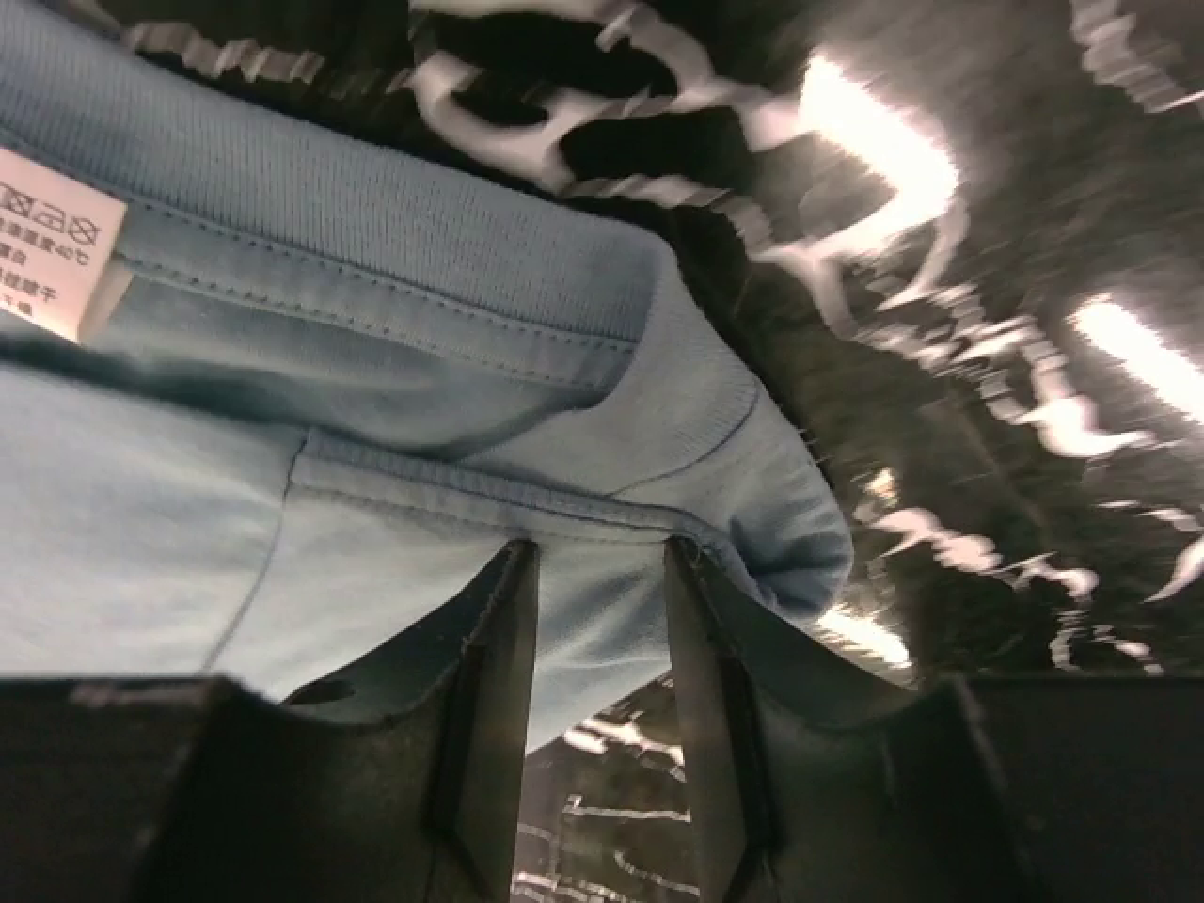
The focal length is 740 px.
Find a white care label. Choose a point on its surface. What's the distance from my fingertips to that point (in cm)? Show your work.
Where the fingertips would meet: at (600, 555), depth ≈ 14.9 cm
White care label: at (55, 234), depth ≈ 10.3 cm
Ahead = object depth - fingertip depth = 10.3 - 14.9 = -4.6 cm
Right of the fingertips ≈ -7.7 cm
Down from the fingertips ≈ -5.1 cm
Total distance = sqrt(ahead^2 + right^2 + down^2) = sqrt((-4.6)^2 + (-7.7)^2 + (-5.1)^2) = 10.3 cm
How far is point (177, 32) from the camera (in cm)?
9.3
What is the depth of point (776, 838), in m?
0.061
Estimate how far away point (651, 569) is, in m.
0.149
